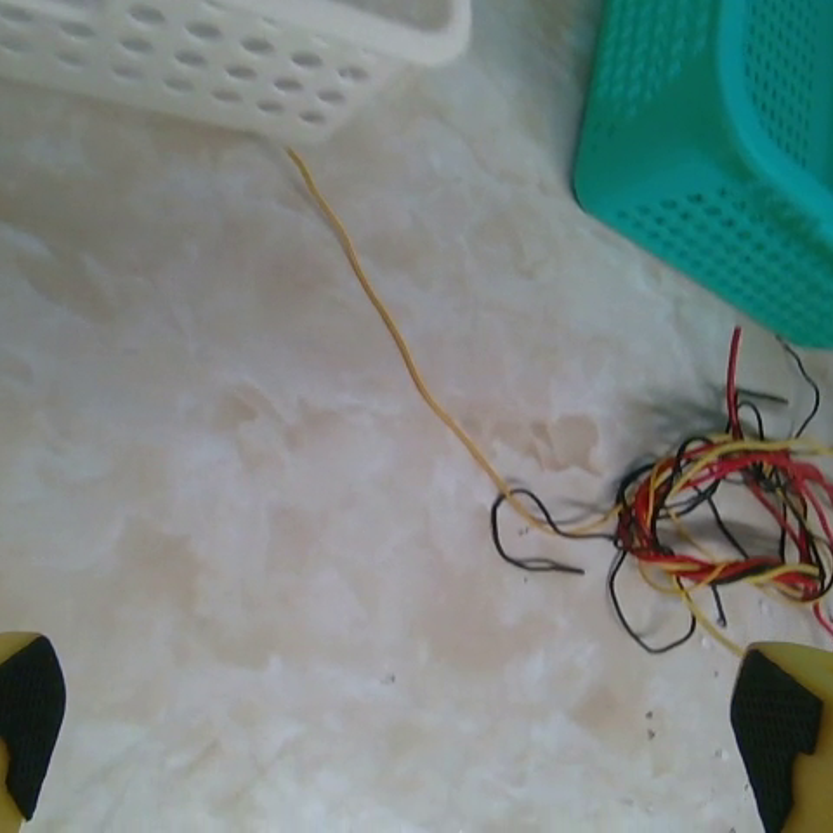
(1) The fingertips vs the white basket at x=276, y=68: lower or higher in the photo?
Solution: lower
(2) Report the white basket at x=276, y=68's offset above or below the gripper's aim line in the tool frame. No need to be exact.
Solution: up by 8 centimetres
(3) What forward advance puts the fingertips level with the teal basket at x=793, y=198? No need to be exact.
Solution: about 17 centimetres
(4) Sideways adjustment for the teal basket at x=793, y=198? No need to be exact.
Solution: right by 13 centimetres
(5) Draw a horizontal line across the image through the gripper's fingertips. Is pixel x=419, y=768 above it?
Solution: no
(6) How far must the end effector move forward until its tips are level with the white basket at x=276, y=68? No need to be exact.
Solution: about 15 centimetres
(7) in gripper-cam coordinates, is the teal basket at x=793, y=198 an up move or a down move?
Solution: up
